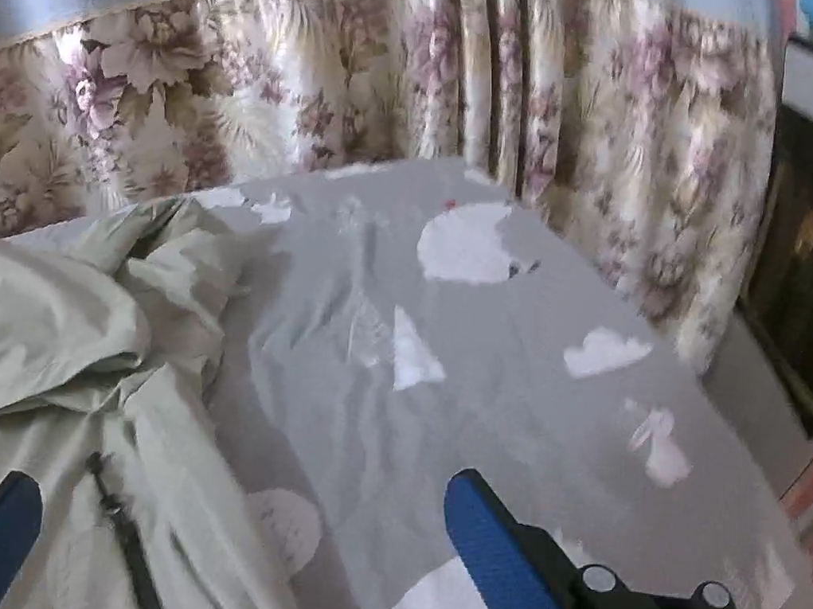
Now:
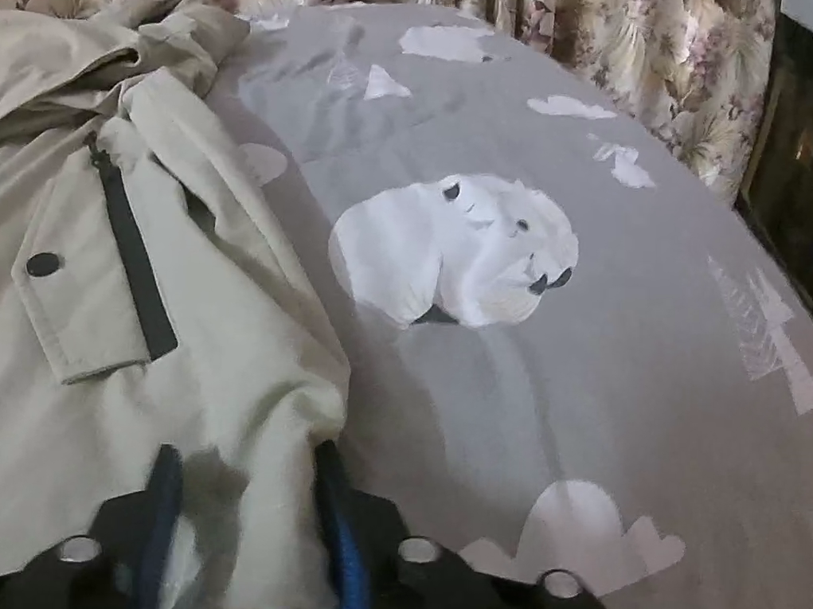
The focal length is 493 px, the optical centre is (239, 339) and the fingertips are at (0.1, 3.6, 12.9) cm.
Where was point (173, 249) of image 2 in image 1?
out of view
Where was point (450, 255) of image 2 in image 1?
out of view
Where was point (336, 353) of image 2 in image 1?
out of view
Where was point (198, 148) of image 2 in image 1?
[231, 563]
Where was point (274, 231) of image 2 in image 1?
out of view
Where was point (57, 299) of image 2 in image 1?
out of view
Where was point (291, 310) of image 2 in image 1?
out of view
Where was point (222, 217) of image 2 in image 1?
out of view
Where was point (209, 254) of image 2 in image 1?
out of view
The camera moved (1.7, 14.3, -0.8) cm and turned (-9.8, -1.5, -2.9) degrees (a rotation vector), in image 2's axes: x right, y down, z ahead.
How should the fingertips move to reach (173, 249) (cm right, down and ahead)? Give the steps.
Same point in image 1: out of view, so can't triangulate
Estimated depth: about 17.6 cm
Right of the camera = (x - centre x) * depth / focal length = (173 - 239) * 17.6 / 493 = -2.4 cm
Down from the camera = (y - centre y) * depth / focal length = (249 - 339) * 17.6 / 493 = -3.2 cm
Offset = (right, down, depth) - fingertips = (-2.4, -3.2, 17.6) - (0.1, 3.6, 12.9) = (-2.5, -6.8, 4.7) cm
Between the fingers? no
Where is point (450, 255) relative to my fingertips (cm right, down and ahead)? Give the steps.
Same point in image 1: out of view, so can't triangulate
Estimated depth: about 17.7 cm
Right of the camera: about 8.2 cm
Down from the camera: about -3.2 cm
Offset = (right, down, depth) - fingertips = (8.2, -3.2, 17.7) - (0.1, 3.6, 12.9) = (8.1, -6.8, 4.8) cm
Between the fingers? no
